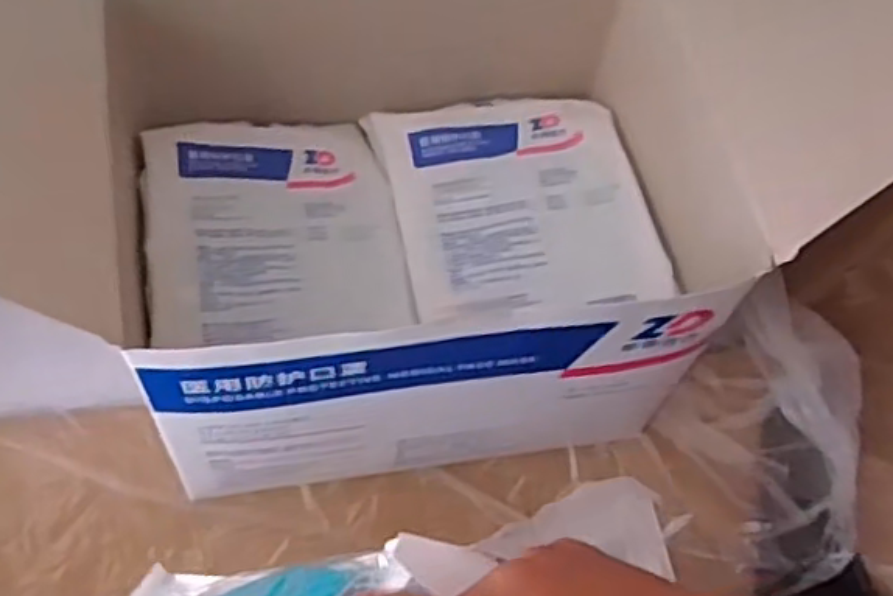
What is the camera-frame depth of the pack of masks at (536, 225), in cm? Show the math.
Edges: (361, 123), (675, 293)
Real span across the view ≈ 18.9 cm
Span in the image = √((675 − 361)² + (293 − 123)²) = 357 px
Focal length ≈ 900 px
Distance from the camera = focal length × real span ÷ span in the image = 900 × 18.9 ÷ 357 = 47.6 cm
